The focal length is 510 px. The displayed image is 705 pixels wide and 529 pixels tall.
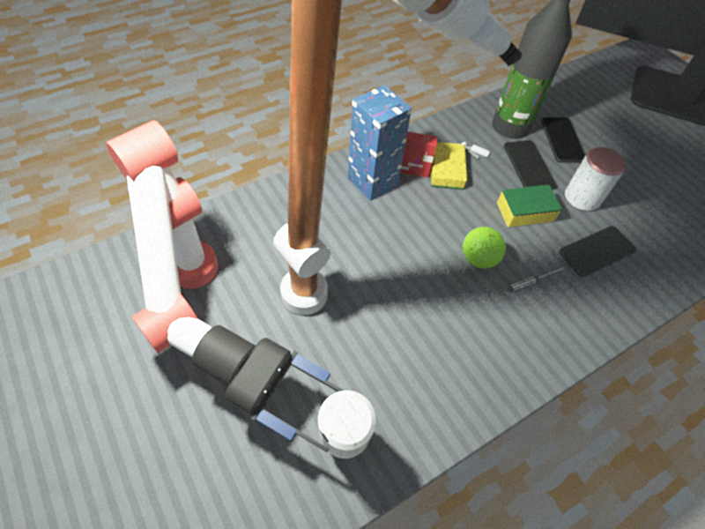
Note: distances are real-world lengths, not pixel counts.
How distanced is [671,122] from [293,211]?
102.0 centimetres

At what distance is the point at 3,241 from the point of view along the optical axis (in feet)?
5.416

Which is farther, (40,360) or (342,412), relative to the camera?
(40,360)

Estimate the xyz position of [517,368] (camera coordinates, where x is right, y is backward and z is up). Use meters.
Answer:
(0.271, -0.827, -0.171)

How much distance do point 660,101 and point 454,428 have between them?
3.217ft

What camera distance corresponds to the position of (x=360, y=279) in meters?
0.907

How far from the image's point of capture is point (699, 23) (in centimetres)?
110.5

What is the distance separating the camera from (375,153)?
90.3cm

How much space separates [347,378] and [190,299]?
303 mm

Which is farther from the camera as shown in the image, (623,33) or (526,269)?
(623,33)

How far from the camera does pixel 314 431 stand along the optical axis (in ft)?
2.475

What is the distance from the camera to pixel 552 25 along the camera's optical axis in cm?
92.6

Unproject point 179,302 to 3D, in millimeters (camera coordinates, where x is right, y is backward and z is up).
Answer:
(-244, -713, -54)

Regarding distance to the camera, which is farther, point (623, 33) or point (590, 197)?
point (623, 33)

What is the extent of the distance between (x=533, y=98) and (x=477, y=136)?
0.465 ft

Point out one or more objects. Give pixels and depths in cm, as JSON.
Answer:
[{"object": "phone", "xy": [597, 250], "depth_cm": 96.0}, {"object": "screwdriver", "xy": [530, 281], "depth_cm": 91.0}]

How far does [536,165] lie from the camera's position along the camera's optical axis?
3.539 ft

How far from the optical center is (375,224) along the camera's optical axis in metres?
0.978
